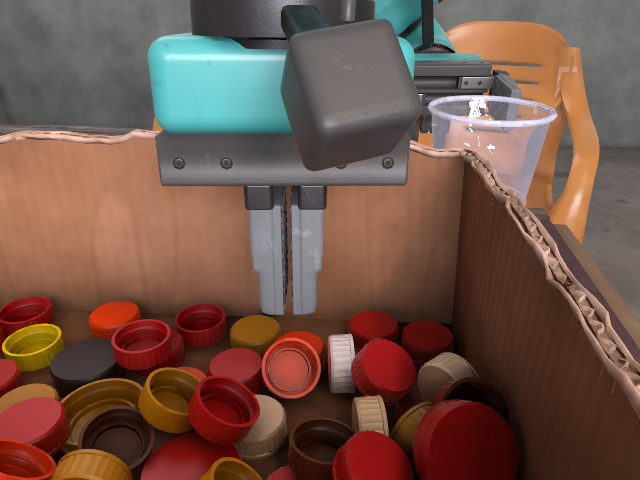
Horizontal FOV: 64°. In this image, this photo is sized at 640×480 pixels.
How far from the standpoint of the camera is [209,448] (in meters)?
0.23

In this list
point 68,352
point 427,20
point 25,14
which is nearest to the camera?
point 68,352

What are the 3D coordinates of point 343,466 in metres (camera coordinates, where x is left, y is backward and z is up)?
(-0.009, -0.193, -0.085)

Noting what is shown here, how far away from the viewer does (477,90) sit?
526 millimetres

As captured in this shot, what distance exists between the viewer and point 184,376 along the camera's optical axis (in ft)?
0.82

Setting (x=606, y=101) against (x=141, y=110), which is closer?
(x=606, y=101)

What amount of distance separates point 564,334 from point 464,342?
13.8 centimetres

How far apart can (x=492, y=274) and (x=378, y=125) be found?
6.05 inches

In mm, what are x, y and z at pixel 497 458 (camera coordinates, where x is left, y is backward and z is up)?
(-66, -193, -82)

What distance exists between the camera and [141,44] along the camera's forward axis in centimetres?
316.7

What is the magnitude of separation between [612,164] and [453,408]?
10.000 feet

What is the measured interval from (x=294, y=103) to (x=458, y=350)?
233 millimetres

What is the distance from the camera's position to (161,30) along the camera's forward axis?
3.12m

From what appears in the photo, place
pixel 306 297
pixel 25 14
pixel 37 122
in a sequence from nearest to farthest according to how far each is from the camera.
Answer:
pixel 306 297
pixel 25 14
pixel 37 122

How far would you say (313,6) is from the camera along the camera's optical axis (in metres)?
0.16

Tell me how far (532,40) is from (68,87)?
291.9 centimetres

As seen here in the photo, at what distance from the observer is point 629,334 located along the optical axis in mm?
328

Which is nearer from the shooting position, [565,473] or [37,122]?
[565,473]

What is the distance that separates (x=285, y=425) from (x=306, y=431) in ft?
0.07

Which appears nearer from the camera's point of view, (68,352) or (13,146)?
(68,352)

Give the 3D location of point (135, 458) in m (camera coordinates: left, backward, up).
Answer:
(0.081, -0.226, -0.096)

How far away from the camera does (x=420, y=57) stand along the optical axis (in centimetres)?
53.6

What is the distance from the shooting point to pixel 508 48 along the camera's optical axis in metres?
1.58
